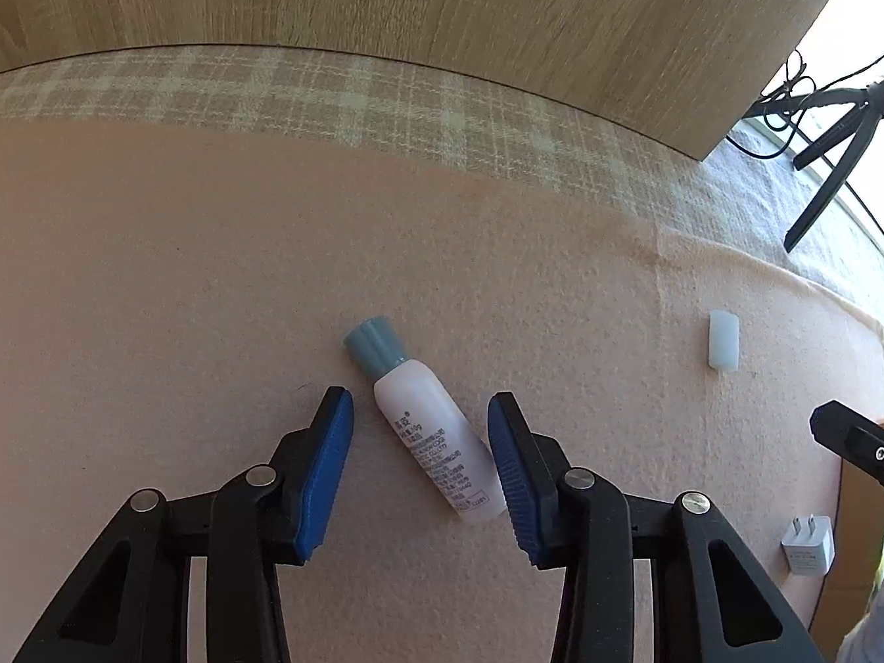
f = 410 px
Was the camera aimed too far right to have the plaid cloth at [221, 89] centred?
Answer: Yes
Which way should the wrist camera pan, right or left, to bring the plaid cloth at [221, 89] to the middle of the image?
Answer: Left
